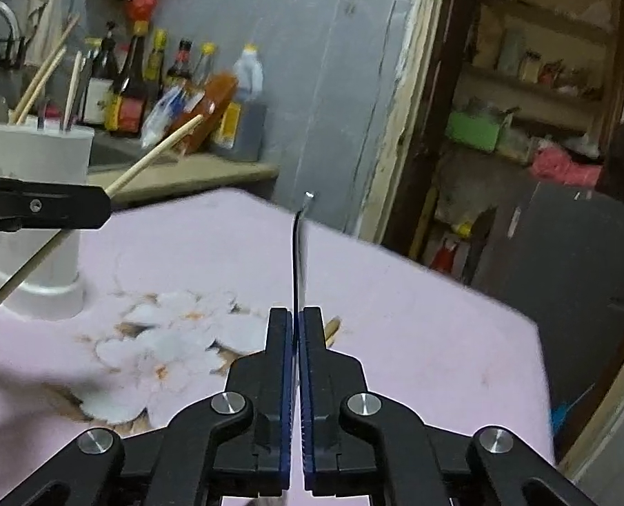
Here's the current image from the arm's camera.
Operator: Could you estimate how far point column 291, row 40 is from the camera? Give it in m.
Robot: 0.853
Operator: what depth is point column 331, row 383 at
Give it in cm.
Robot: 9.2
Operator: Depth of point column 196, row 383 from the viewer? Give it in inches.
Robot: 9.8
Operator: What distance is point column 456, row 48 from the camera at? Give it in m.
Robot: 1.529
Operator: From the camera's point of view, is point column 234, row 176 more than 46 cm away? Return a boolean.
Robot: true
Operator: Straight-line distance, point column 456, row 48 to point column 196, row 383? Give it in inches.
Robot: 67.3
